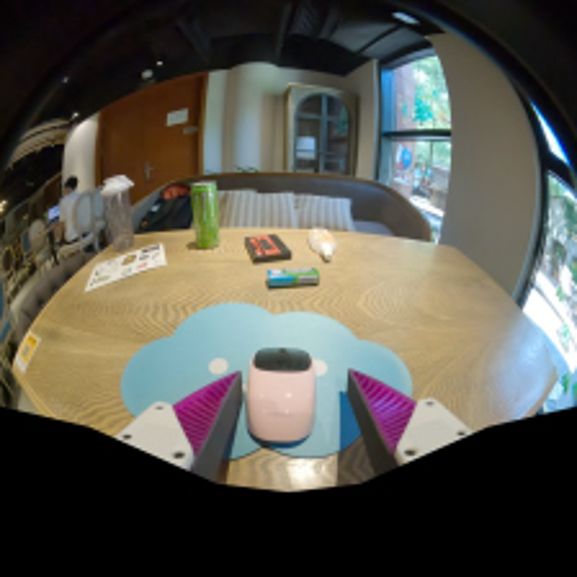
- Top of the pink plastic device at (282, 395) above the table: 39 millimeters.
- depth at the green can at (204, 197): 427 millimeters.
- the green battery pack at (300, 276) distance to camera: 357 millimeters.
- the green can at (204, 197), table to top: 140 millimeters.
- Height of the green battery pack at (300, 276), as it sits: 21 millimeters.
